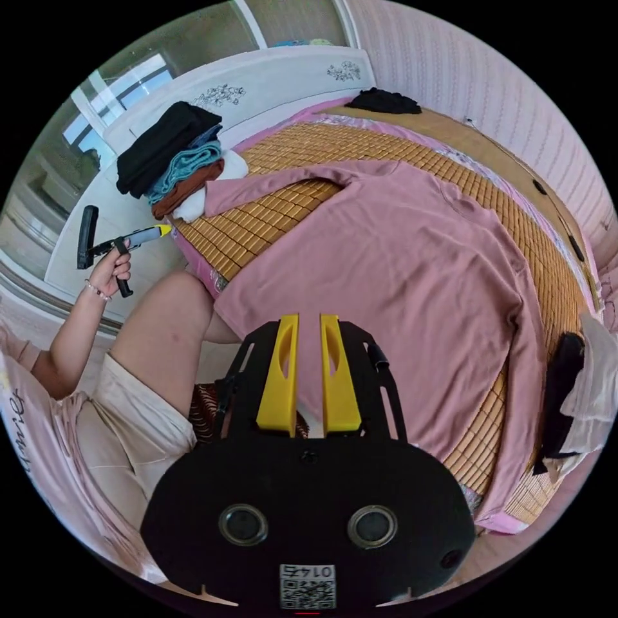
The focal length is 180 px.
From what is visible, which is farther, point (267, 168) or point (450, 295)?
point (267, 168)

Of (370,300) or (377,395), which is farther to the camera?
(370,300)

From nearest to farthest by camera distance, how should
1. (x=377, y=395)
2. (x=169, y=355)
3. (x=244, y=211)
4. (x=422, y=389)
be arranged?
(x=377, y=395)
(x=422, y=389)
(x=169, y=355)
(x=244, y=211)

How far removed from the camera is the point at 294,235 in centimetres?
35.5

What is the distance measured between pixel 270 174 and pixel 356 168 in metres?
0.251

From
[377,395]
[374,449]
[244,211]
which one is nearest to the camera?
[374,449]

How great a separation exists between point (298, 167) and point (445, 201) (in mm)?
450

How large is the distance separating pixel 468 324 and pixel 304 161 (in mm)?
650

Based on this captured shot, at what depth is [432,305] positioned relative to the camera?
277 millimetres

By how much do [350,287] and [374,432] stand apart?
0.276 m

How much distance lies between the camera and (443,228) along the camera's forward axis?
30.7 cm

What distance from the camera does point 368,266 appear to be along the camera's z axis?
1.032 ft

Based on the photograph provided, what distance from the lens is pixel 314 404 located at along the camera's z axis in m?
0.280

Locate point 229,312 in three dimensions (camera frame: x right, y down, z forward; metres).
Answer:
(-0.161, -0.006, 0.342)

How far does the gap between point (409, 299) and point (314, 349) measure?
0.187 m

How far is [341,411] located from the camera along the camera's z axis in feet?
0.203

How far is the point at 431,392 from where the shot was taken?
24.1 cm

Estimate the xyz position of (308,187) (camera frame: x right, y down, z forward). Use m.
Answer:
(-0.005, -0.349, 0.421)

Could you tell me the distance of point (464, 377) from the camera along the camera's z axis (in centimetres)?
22.9

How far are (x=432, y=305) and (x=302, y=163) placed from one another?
579 mm

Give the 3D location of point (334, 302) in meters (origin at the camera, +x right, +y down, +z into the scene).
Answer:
(0.042, -0.021, 0.307)

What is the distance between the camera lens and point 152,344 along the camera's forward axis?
0.291 meters
